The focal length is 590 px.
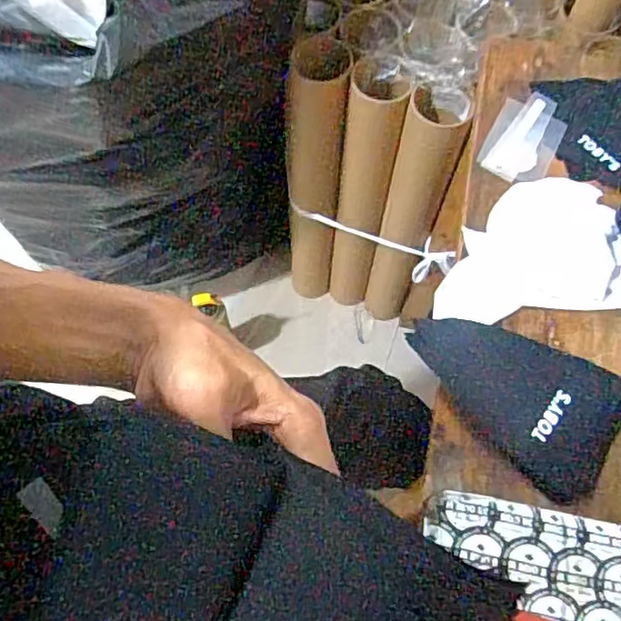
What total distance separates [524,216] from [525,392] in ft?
0.547

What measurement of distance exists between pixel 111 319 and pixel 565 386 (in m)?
0.377

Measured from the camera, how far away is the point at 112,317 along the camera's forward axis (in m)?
0.290

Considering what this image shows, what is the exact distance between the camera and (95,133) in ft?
2.203

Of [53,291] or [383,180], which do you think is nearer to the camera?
[53,291]

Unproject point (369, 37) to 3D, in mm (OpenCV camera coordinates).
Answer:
(81, -371, 828)

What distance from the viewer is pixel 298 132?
2.901 feet

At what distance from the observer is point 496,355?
502 millimetres

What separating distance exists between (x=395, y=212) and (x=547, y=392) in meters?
0.522

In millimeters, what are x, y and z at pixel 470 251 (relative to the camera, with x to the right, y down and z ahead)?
(150, -55, 558)

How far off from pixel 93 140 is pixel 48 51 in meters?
0.098

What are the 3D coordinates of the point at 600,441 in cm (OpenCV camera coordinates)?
(23.8, 10.8, 48.0)

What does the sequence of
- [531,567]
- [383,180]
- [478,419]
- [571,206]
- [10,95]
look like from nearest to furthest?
[531,567], [478,419], [571,206], [10,95], [383,180]

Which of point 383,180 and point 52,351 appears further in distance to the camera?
point 383,180

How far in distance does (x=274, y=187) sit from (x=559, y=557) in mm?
744

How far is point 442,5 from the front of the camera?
80.9 centimetres

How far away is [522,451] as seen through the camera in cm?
47.4

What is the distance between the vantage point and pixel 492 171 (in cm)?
60.0

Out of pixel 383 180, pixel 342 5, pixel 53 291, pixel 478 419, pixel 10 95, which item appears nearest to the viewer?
pixel 53 291

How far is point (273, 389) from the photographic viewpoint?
244mm

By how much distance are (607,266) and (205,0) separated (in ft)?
1.454

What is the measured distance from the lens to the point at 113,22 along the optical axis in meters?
0.562
